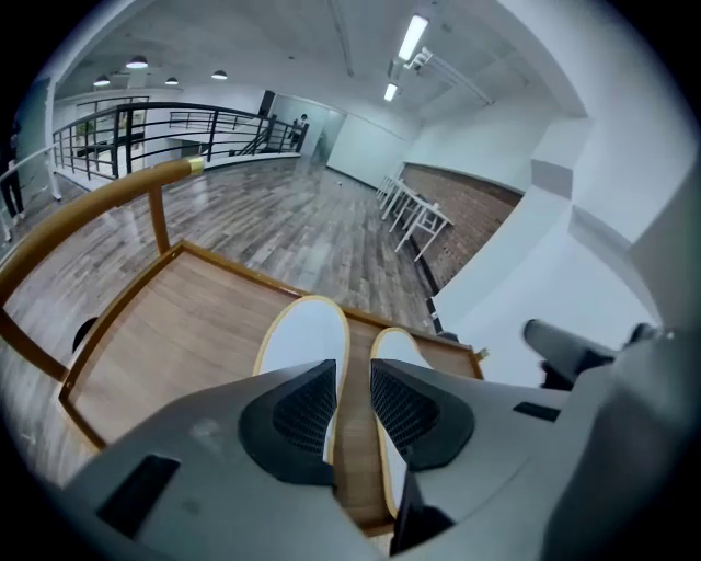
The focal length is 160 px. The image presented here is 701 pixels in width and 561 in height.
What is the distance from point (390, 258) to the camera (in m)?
2.087

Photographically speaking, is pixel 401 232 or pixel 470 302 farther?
pixel 401 232

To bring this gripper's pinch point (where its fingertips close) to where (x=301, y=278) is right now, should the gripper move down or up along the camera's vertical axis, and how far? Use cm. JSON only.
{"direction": "up", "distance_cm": 6.2}

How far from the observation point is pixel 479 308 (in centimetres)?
111.7

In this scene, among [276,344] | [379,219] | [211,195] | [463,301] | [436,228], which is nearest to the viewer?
[276,344]

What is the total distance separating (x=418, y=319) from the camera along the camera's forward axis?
1.456 m

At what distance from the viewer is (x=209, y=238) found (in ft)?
3.449

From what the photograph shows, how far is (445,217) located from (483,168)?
0.799 meters

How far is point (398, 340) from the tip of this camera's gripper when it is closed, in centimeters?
15.5

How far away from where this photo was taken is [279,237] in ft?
4.713

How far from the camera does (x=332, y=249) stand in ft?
5.464

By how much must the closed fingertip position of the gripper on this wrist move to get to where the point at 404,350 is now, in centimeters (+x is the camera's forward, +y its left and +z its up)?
(9.9, -6.0, -4.1)

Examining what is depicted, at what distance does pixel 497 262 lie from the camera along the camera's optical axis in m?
1.052

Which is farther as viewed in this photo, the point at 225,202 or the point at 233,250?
the point at 225,202

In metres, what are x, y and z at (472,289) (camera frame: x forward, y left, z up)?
(1.218, -0.987, -0.082)

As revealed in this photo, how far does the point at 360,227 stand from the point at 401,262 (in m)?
0.808

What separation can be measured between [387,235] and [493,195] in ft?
5.307

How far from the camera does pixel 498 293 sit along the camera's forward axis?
100.4cm

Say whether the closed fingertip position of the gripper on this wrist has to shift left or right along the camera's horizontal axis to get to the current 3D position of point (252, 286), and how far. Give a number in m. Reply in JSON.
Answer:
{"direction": "left", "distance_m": 0.163}

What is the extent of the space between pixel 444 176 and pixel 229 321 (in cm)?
349.3

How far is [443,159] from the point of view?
2437 millimetres

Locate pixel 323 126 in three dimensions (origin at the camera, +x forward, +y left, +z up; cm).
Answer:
(441.6, 104.7, 523.7)

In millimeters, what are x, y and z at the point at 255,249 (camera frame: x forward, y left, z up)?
(1205, 789, 246)

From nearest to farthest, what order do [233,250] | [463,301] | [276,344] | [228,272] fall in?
[276,344], [228,272], [233,250], [463,301]

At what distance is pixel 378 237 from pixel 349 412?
2430mm

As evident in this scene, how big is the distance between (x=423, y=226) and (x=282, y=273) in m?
1.777

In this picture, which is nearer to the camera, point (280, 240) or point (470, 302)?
point (470, 302)
